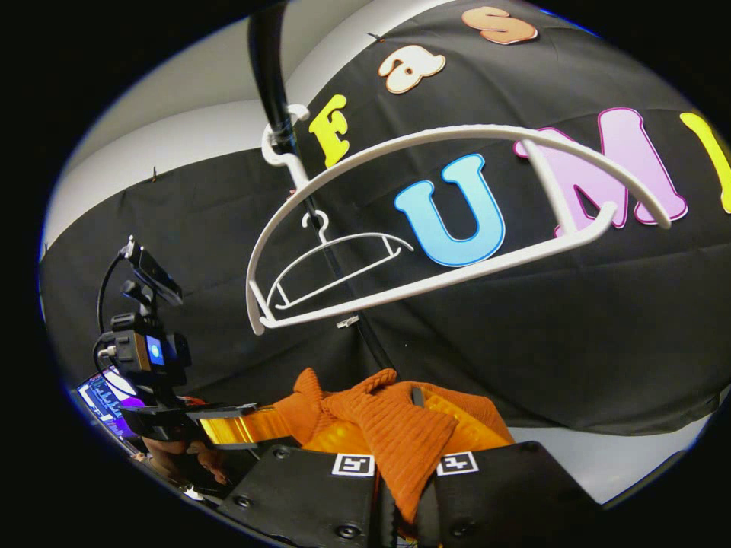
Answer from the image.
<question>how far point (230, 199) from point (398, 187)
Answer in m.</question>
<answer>0.760 meters</answer>
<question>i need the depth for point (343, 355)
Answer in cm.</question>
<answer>93.8 centimeters</answer>
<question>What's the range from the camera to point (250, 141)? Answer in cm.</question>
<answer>99.5 centimeters</answer>
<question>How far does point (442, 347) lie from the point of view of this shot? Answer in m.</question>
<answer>0.798 meters</answer>
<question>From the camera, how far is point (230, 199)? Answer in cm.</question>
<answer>92.2 centimeters</answer>
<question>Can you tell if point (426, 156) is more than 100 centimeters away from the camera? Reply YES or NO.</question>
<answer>NO</answer>
